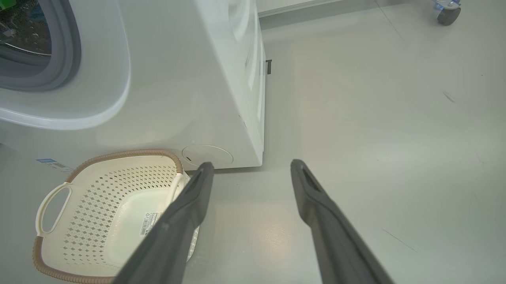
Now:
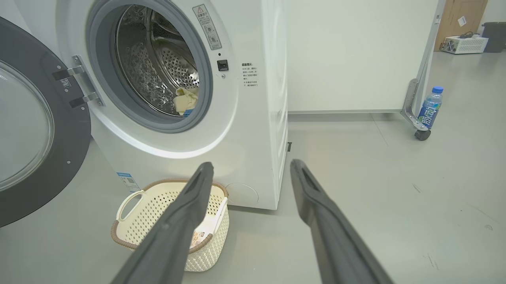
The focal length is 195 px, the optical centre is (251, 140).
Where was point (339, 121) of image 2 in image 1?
[332, 15]
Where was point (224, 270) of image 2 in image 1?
[207, 259]
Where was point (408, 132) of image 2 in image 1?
[427, 15]
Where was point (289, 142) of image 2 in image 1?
[268, 60]
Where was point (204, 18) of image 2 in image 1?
out of view
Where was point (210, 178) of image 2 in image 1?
on the gripper
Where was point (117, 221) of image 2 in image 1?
[39, 238]
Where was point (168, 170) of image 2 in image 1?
[90, 145]
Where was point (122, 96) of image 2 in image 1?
out of view
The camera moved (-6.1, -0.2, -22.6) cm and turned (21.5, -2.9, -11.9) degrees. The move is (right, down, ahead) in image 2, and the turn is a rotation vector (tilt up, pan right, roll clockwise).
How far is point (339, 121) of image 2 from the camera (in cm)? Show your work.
In image 1: (332, 15)
Lens distortion: small
With the camera's turn undone = (332, 15) rotated by (-21.5, 2.9, 11.9) degrees = (347, 117)
Parallax in x = 347 - 339 = 8 px, too small to triangulate
Depth by eye ~ 110.3 cm
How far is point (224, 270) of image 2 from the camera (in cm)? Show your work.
In image 1: (207, 259)
Lens distortion: small
With the camera's turn undone = (207, 259) rotated by (-21.5, 2.9, 11.9) degrees = (161, 375)
Parallax in y = 375 - 270 = 105 px
Pixels from centre = 375 - 140 = 235 px
Depth = (focal length * move down - pixels from centre * move ahead) / parallax = (195 * (-0.2) - 235 * (-22.6)) / 105 = (-39 - (-5311)) / 105 = 5272 / 105 = 50.2 cm
